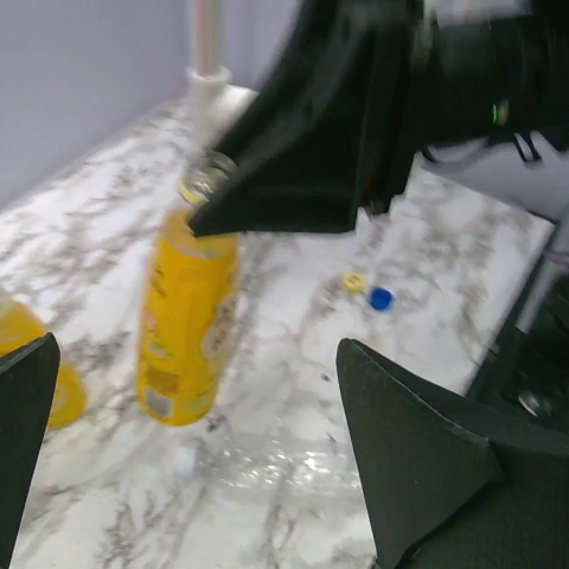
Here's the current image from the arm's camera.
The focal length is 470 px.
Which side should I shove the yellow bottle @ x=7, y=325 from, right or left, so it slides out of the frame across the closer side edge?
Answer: right
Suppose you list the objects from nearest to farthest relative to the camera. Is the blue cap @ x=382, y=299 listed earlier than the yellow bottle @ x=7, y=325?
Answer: no
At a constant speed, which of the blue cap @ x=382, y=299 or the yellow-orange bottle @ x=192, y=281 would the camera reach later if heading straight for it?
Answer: the blue cap
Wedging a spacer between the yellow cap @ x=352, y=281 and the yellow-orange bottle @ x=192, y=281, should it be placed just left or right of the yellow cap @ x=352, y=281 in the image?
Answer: left
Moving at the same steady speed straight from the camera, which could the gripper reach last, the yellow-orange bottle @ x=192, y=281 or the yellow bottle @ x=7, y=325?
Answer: the yellow bottle
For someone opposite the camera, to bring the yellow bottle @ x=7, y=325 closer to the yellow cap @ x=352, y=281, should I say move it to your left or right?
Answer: left
